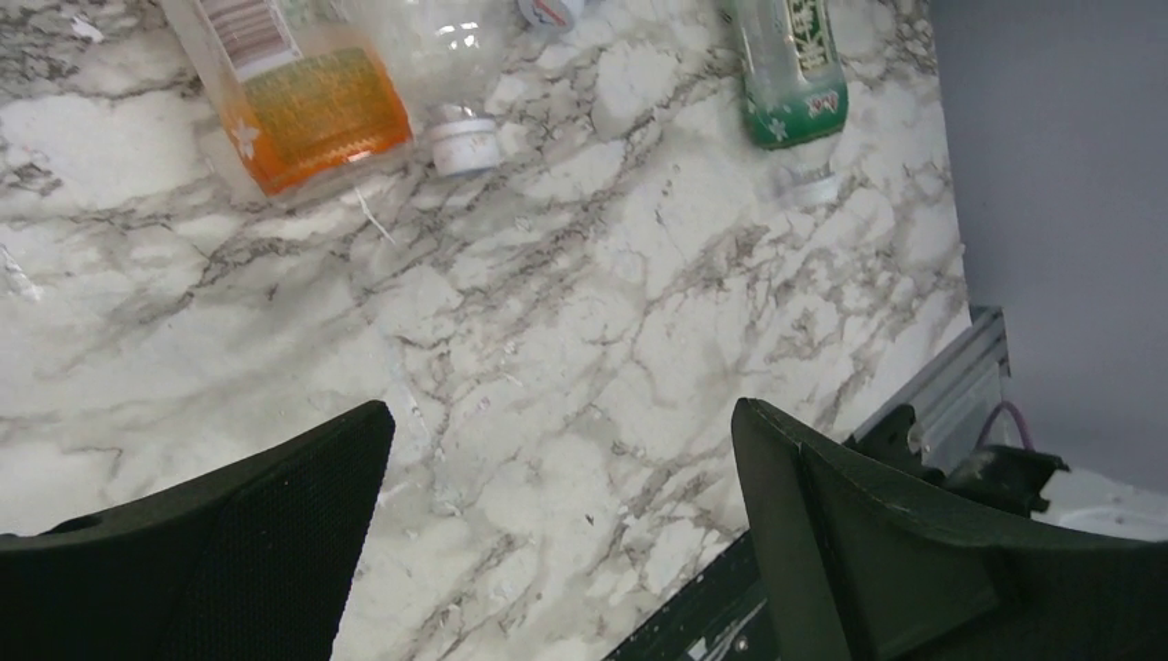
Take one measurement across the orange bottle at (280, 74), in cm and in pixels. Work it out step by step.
True span ~ 5.8 cm
Endpoints: (216, 107), (361, 33)
Span in pixels = sqrt((361 - 216)**2 + (107 - 33)**2) = 163 px
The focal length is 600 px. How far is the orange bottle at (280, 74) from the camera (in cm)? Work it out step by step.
Distance = focal length * true span / span in pixels = 600 * 5.8 / 163 = 21.3 cm
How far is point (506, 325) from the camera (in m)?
0.33
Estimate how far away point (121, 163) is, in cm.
22.8
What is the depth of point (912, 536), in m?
0.07
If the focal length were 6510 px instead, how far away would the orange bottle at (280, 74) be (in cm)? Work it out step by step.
Distance = focal length * true span / span in pixels = 6510 * 5.8 / 163 = 231.6 cm
